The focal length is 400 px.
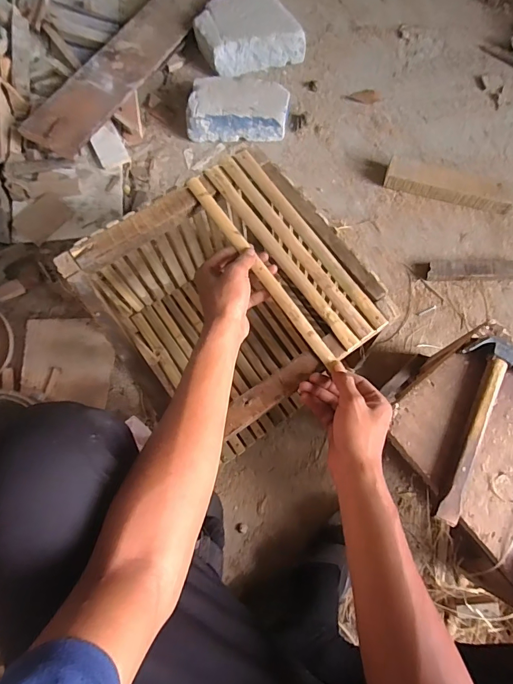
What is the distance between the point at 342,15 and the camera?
1.023 m

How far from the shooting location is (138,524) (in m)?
0.320

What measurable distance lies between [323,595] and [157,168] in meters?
0.864

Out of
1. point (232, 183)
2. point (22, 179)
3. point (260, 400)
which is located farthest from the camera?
point (22, 179)

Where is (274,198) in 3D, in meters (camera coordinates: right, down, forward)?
(0.027, -0.191, 0.554)

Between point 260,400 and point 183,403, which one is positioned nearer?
point 183,403

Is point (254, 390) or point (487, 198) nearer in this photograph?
point (254, 390)

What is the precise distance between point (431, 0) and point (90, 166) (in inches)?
36.91

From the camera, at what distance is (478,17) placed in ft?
3.307

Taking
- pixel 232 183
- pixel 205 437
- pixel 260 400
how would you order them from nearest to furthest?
pixel 205 437
pixel 260 400
pixel 232 183

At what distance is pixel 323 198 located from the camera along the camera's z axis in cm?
86.9

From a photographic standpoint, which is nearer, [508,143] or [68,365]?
[68,365]

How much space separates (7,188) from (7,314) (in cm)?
26.7

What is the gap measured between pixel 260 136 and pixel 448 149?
0.415 m

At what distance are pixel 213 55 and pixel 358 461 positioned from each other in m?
0.937

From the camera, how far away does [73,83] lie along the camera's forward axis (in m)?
0.899

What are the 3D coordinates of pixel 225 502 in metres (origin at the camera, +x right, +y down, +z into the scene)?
(-0.053, 0.281, 0.680)

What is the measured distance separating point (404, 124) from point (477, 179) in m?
0.218

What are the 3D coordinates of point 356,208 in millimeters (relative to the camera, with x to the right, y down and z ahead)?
(215, -279, 855)

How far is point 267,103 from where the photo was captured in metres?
0.855

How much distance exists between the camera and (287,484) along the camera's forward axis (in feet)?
2.255

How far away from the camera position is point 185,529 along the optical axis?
341 mm

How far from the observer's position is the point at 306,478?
68.4 cm
